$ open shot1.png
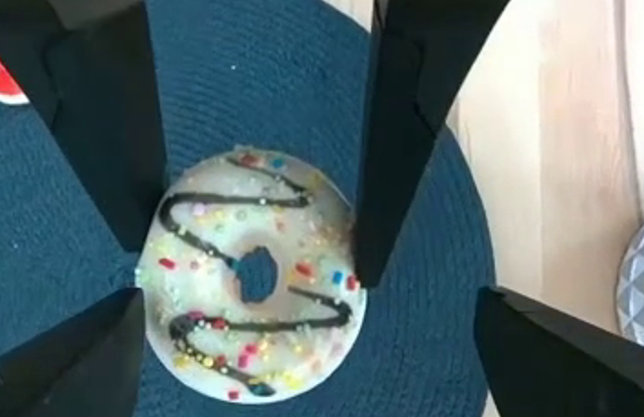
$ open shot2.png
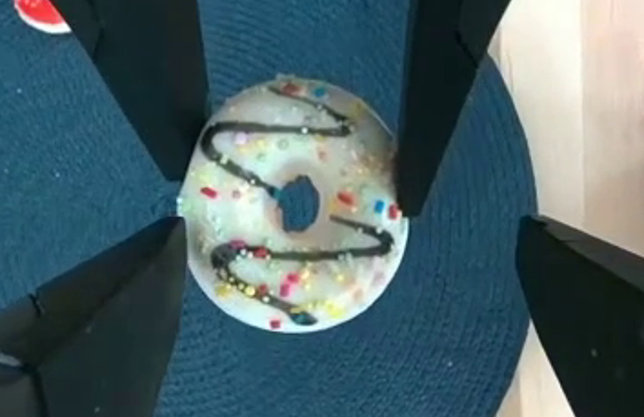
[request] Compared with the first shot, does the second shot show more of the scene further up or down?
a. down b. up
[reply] a. down
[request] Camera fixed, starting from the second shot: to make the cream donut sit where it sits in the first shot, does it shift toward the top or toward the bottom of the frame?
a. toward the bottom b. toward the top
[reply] a. toward the bottom
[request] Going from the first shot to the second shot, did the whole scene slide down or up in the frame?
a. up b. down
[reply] a. up
